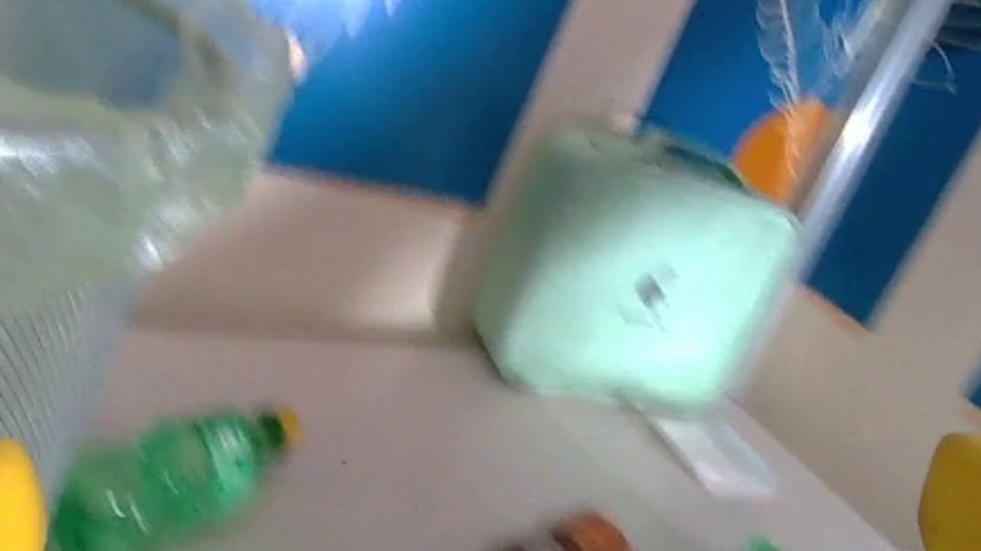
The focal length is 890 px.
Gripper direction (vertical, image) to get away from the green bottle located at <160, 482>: up.
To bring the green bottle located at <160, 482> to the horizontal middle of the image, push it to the right.
